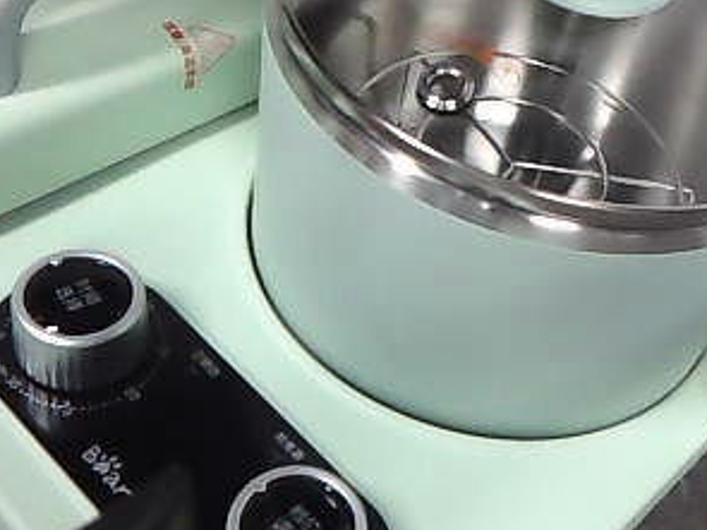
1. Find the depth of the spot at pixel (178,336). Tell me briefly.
The spot at pixel (178,336) sits 30.8cm from the camera.
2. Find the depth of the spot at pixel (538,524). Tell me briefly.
The spot at pixel (538,524) sits 28.4cm from the camera.
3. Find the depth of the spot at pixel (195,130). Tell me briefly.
The spot at pixel (195,130) sits 36.4cm from the camera.
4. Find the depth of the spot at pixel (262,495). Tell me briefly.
The spot at pixel (262,495) sits 25.8cm from the camera.
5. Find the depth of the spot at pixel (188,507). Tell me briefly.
The spot at pixel (188,507) sits 12.8cm from the camera.
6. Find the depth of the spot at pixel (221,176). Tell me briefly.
The spot at pixel (221,176) sits 35.4cm from the camera.
